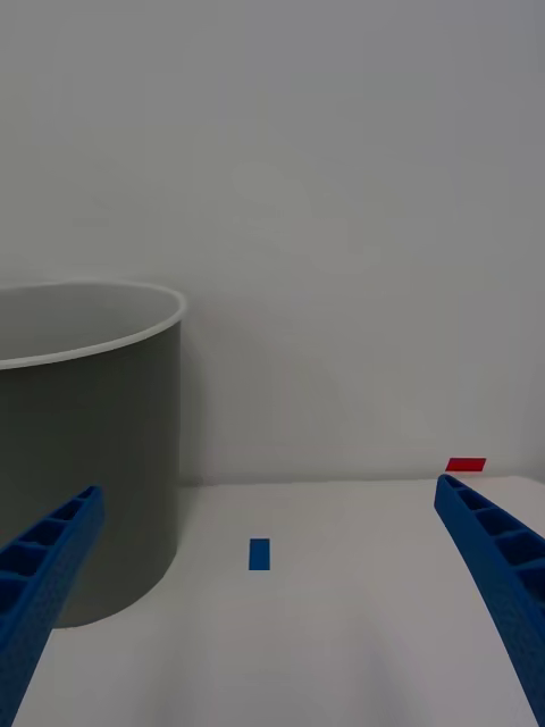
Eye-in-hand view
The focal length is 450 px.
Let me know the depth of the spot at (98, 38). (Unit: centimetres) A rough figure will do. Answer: 34 cm
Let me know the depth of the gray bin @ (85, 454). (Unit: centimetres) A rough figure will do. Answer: 28 cm
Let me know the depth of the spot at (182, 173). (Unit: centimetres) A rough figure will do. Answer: 38 cm
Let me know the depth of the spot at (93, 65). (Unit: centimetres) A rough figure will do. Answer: 35 cm
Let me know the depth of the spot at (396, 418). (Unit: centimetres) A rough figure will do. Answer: 49 cm
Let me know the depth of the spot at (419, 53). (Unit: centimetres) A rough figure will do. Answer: 35 cm
